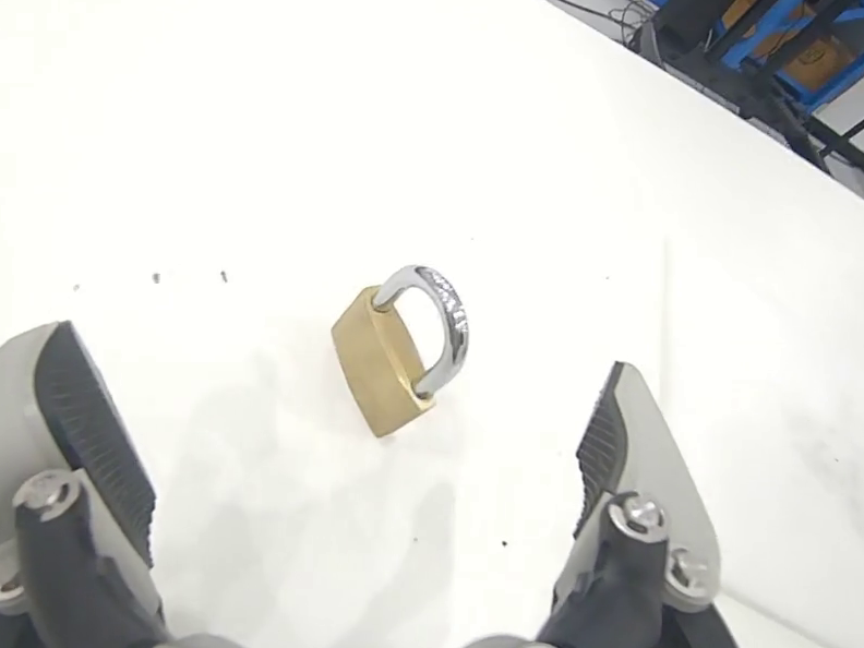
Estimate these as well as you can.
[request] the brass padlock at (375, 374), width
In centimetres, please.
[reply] Around 4.0 centimetres across.
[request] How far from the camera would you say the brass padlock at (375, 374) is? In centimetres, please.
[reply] Somewhere near 17.6 centimetres.
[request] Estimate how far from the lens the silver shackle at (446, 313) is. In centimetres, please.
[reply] Approximately 14.4 centimetres.
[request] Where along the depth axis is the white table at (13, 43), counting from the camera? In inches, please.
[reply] Depth: 7.8 inches.
